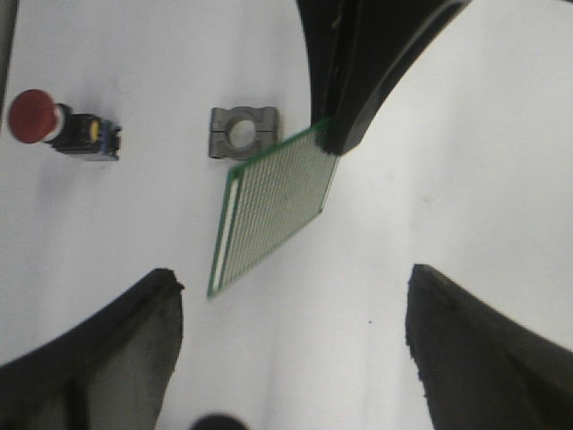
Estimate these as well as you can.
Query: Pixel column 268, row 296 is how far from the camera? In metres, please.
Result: 0.311 m or so.
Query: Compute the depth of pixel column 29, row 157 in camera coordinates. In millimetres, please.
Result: Looks like 393 mm.
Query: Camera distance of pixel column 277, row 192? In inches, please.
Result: The camera is 5.6 in from pixel column 277, row 192.
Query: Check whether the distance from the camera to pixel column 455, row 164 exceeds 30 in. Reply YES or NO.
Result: NO
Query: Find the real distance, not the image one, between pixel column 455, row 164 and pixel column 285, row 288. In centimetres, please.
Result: About 14.2 cm.
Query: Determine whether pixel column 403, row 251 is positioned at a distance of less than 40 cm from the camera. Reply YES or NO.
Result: YES
